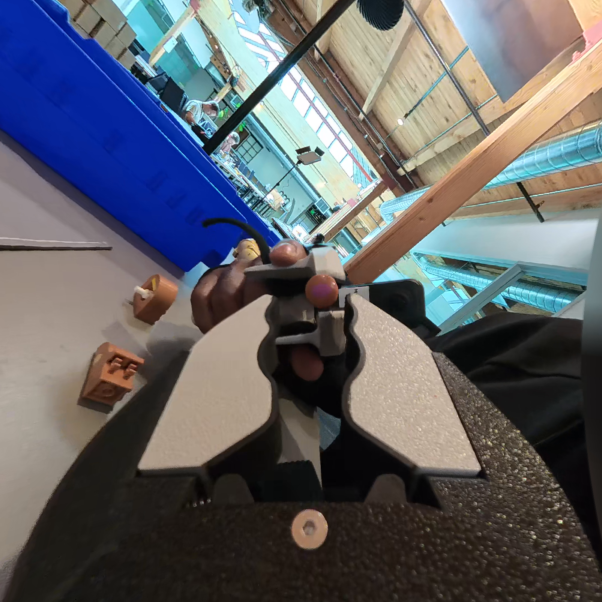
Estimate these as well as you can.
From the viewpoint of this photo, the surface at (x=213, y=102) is 463cm away.
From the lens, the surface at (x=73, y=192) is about 31cm away.
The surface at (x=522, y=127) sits 167cm from the camera.
